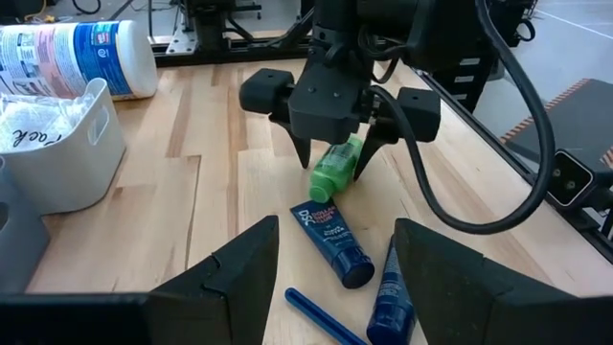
farther object (the point at (44,94) | the point at (209,280)): point at (44,94)
lens-to-point at (160,234) distance (cm): 28
the point at (251,272) distance from viewpoint (cm): 7
range to the point at (432,16) (cm): 17
more distant of the point at (157,168) / the point at (485,321): point at (157,168)
